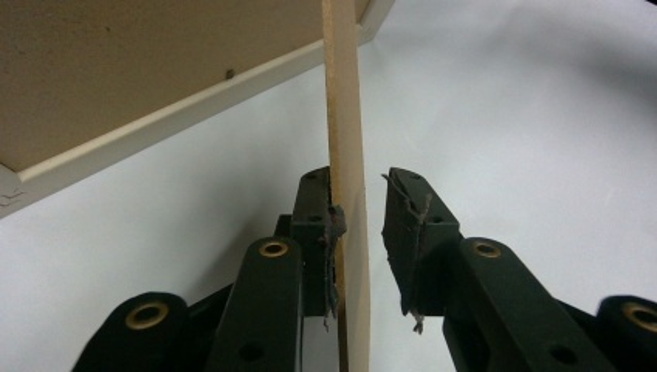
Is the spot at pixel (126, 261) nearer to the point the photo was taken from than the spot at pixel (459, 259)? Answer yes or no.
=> no
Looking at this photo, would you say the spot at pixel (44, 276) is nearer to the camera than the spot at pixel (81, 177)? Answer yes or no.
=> yes
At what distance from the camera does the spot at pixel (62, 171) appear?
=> approximately 16.4 centimeters
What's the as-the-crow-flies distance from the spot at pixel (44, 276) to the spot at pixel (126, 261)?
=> approximately 3.3 centimeters
